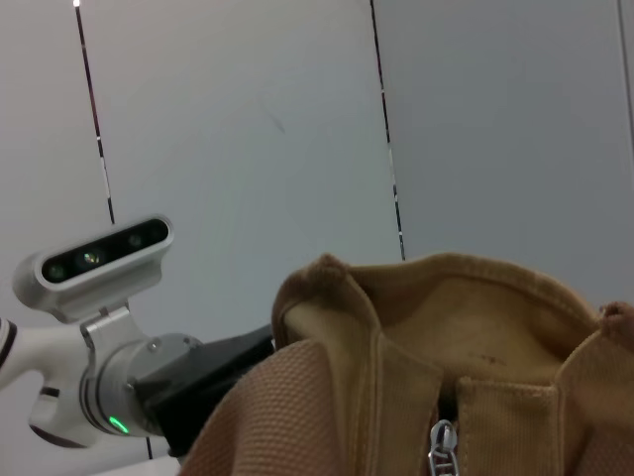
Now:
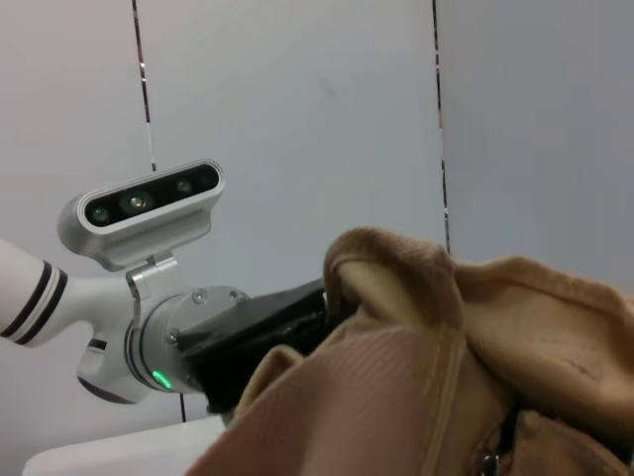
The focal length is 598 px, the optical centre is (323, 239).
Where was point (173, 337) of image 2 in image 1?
[131, 385]
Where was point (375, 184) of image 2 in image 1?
[331, 214]
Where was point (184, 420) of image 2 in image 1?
[151, 458]
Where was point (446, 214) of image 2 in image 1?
[400, 236]
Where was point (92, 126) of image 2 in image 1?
[48, 170]
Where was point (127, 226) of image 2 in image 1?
[81, 281]
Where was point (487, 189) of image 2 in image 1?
[437, 214]
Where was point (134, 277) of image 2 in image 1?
[88, 328]
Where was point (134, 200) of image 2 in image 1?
[87, 256]
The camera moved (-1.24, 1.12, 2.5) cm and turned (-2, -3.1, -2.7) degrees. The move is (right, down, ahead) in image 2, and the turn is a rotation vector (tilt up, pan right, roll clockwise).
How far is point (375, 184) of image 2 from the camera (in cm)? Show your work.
Same point in image 1: (331, 214)
Lens distortion: small
Without the rotation = (331, 214) rotated by (2, 3.1, 2.7) degrees = (365, 194)
Shift in x = 365 - 375 = -10 px
Pixels from centre = 365 - 323 = 42 px
Depth = (focal length * move right - pixels from centre * move ahead) / shift = (598 * (-1.24) - 42 * 2.5) / (-10) = (-741.52 - 105) / (-10) = -846.52 / (-10) = 84.7 cm
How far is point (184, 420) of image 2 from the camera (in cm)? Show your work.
Same point in image 1: (151, 458)
Lens distortion: small
Without the rotation = (151, 458) rotated by (2, 3.1, 2.7) degrees = (178, 424)
Shift in x = 178 - 184 = -6 px, too small to triangulate
Estimated depth ≈ 78.1 cm
